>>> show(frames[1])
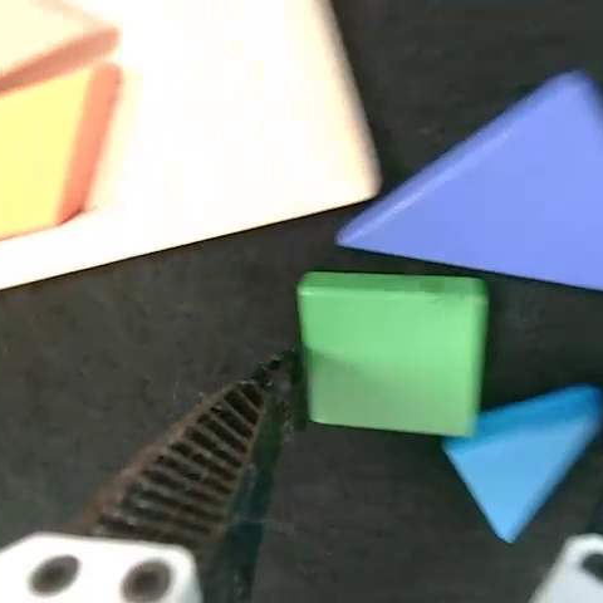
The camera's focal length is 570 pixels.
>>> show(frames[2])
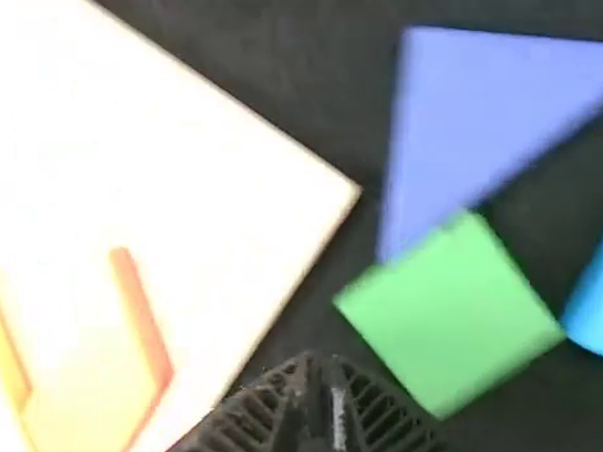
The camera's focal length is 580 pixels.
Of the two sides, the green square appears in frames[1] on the right.
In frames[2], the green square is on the right.
